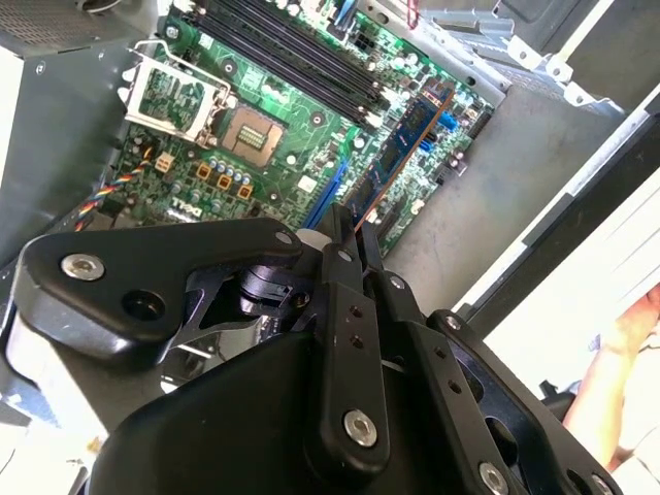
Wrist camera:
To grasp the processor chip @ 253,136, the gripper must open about 3.9 cm.
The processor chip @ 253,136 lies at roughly 32.4 cm from the camera.
